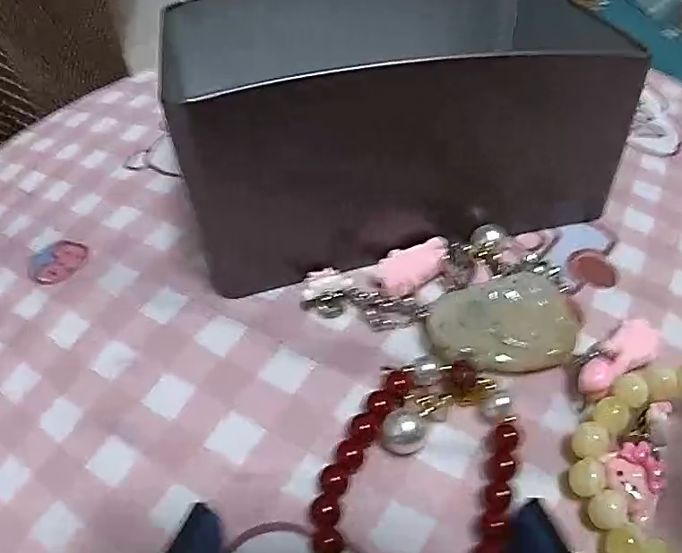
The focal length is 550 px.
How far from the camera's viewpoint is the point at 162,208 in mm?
202

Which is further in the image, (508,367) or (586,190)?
(586,190)

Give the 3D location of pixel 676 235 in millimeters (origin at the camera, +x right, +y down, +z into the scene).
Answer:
(125, -20, 181)

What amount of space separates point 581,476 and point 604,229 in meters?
0.101

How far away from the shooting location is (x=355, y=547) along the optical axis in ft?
0.369

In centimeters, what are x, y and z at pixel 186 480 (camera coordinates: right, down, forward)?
(-3.9, 4.9, 12.5)

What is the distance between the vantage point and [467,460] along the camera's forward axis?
0.126 meters

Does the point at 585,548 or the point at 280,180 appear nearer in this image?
the point at 585,548

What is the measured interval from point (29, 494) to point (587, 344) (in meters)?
0.164

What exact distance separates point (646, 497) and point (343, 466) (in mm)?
77

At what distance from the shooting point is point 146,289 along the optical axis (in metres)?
0.172

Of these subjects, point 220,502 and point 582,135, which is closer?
point 220,502

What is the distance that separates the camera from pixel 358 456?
0.125 meters

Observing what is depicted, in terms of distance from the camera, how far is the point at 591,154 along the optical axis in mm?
164

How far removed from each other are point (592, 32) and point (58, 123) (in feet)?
0.849

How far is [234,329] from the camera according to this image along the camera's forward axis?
15.9cm

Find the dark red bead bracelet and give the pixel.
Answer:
(411, 514)

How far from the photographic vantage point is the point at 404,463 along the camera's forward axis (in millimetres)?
127
